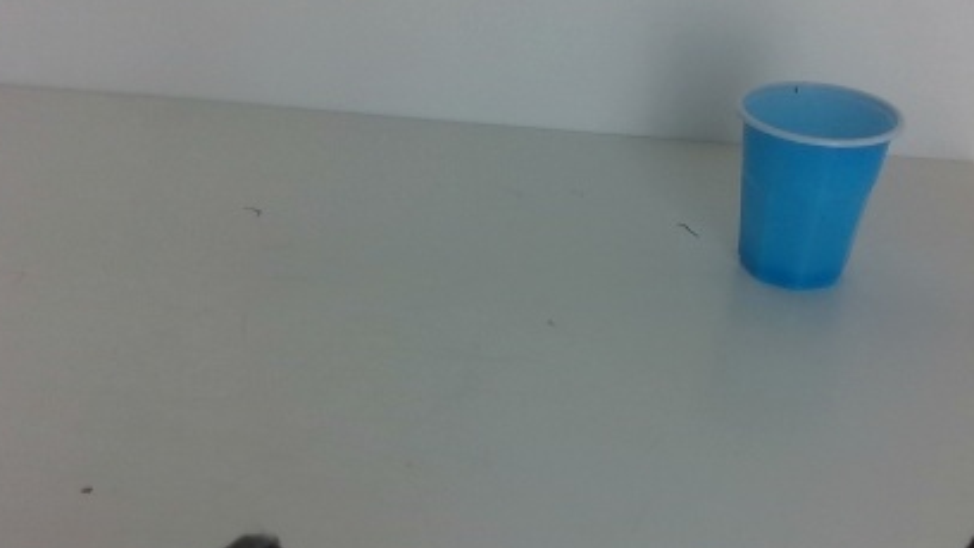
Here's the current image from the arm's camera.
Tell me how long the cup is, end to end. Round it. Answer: 9 centimeters
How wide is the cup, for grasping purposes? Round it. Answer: 6 centimeters
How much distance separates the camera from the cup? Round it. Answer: 45 centimeters
